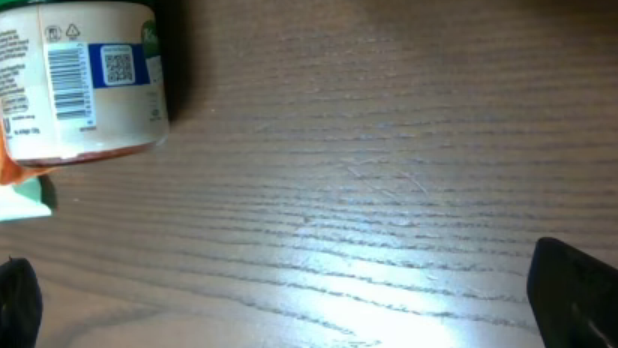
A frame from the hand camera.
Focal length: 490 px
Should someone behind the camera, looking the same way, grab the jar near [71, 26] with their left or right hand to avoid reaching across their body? Left.
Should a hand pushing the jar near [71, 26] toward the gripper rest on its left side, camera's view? Yes.
